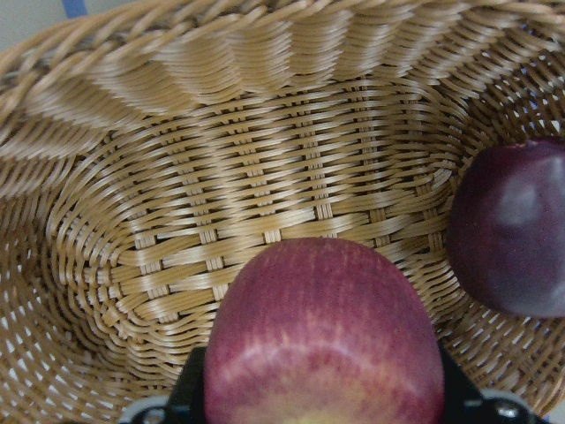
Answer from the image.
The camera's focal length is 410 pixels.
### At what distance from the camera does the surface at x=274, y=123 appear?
about 0.214 m

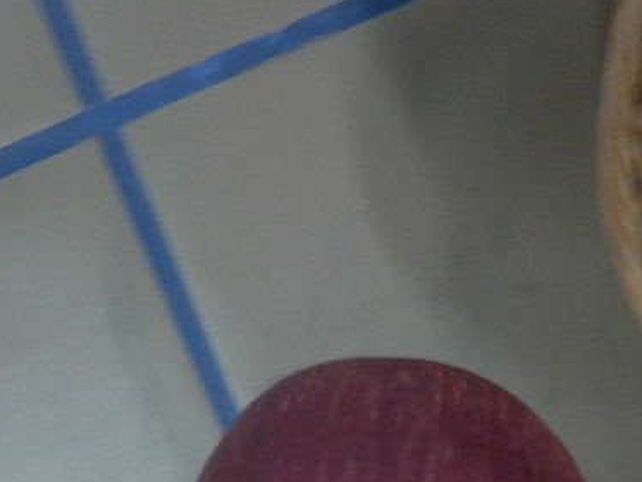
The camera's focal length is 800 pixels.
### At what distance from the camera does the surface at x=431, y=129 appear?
about 0.306 m

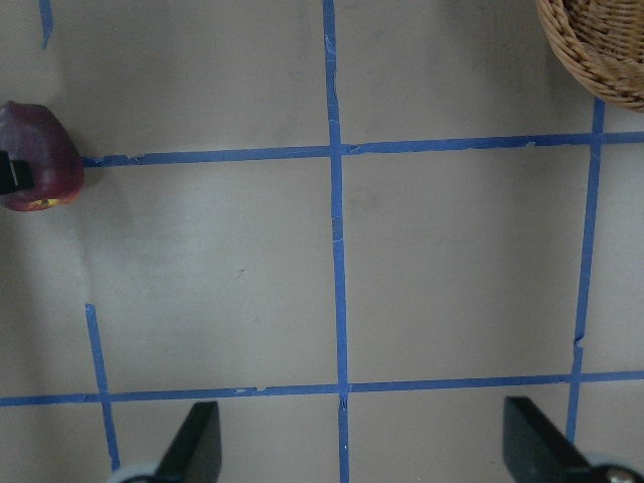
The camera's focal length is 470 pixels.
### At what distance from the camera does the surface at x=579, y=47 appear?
about 0.337 m

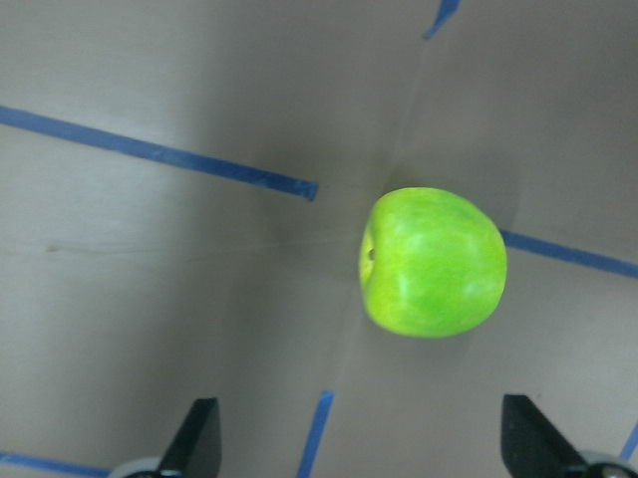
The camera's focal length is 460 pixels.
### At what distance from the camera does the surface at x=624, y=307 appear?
about 0.361 m

